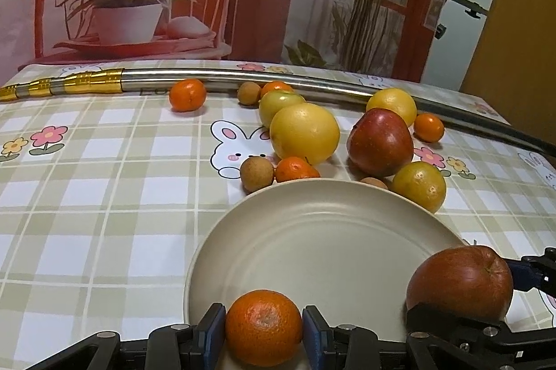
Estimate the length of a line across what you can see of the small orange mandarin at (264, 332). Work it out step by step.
Actual span ~ 3.5 cm
Edges: (264, 289), (264, 367)
Span in the image = 367 - 289 = 78 px
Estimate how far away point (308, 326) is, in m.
0.128
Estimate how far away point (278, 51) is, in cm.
66.6
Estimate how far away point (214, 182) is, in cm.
26.0
